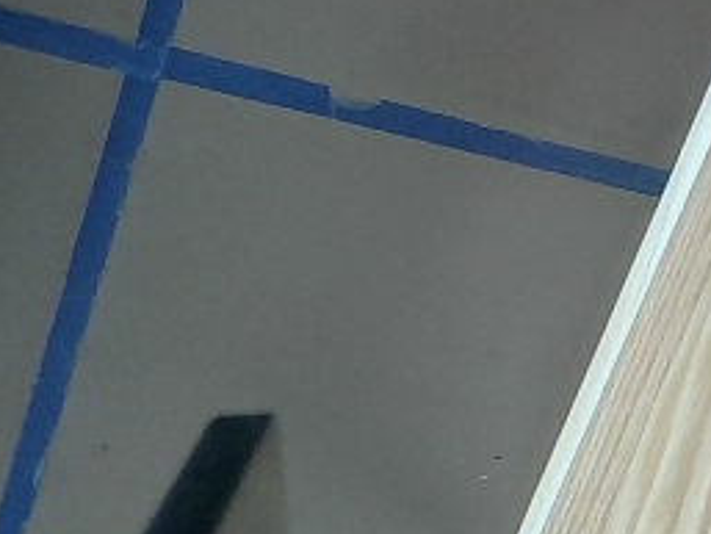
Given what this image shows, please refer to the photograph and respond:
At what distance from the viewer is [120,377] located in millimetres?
417

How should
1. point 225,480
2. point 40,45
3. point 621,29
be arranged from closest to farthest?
point 225,480 < point 40,45 < point 621,29

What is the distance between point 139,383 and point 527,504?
0.475 feet

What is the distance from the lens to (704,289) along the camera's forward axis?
1.312ft

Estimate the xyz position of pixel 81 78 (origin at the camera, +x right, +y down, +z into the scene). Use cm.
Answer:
(-7.7, -5.4, 38.2)

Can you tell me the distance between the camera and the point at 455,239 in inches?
16.72

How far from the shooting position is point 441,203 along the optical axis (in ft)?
1.375

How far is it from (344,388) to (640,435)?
9.7 cm

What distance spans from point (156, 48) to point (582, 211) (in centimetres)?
14.8

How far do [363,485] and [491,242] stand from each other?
9.3 centimetres

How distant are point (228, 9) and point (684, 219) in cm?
16.2

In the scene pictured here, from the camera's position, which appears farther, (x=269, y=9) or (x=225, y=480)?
(x=269, y=9)

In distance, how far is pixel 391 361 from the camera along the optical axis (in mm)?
436

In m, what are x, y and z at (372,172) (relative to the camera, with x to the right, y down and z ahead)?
(0.005, -0.030, 0.411)

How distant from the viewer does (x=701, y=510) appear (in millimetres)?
374

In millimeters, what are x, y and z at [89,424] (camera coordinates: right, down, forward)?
(-79, 47, 420)

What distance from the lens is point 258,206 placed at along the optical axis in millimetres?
406

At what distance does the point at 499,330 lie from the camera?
441 mm

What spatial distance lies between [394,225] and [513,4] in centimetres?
8.0

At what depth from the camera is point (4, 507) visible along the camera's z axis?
42.3 centimetres

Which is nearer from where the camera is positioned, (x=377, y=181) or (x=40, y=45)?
(x=40, y=45)

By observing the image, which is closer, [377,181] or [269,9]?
[269,9]

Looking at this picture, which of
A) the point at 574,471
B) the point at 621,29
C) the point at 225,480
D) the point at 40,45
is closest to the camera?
the point at 225,480
